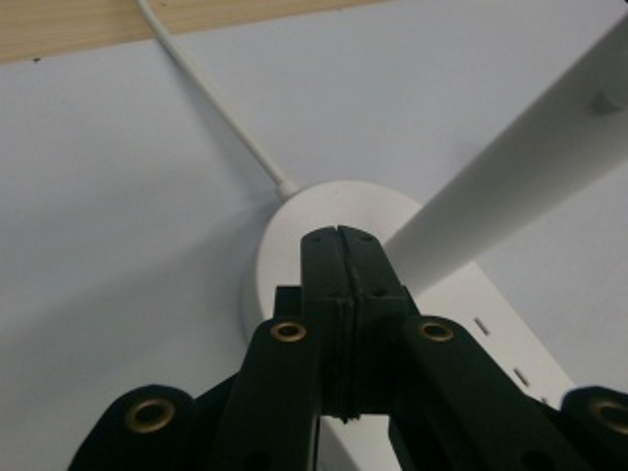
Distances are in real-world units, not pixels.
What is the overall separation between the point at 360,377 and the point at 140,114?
0.581 ft

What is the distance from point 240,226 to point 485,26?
29.6cm

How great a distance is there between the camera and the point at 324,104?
0.249 metres

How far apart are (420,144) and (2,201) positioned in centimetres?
21.7

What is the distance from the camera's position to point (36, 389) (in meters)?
0.138

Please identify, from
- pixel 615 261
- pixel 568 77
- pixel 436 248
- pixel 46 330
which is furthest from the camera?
pixel 615 261

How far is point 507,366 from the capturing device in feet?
0.560

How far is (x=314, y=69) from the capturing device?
261mm

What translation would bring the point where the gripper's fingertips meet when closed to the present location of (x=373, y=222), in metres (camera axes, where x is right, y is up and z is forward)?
(0.020, 0.012, 0.068)

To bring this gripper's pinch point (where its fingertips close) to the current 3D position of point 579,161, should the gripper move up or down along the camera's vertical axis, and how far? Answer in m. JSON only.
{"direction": "up", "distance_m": 0.021}

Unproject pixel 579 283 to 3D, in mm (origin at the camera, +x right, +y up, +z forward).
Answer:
(154, -28, 252)

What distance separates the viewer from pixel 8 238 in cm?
15.6

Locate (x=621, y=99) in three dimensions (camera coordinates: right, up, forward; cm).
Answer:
(5.2, 2.3, 7.4)

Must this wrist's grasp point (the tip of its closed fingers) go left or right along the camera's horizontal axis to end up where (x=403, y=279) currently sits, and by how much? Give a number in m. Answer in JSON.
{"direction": "right", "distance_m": 0.022}

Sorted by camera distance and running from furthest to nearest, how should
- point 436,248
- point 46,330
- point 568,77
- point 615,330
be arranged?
point 615,330, point 46,330, point 436,248, point 568,77

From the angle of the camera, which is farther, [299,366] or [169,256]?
[169,256]

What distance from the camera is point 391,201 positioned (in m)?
0.190

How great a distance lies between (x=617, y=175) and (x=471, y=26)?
16.0 centimetres

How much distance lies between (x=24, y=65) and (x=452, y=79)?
0.262 meters

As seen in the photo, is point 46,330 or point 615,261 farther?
point 615,261

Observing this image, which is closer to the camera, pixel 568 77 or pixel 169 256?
pixel 568 77

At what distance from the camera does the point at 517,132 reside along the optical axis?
0.311 feet

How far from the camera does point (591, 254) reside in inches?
10.51

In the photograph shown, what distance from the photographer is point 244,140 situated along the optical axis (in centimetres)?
20.2

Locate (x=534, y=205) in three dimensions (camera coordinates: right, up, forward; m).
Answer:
(0.051, 0.007, 0.101)

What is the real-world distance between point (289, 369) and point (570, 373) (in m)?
0.211

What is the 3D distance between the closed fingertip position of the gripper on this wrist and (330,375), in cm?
4.0
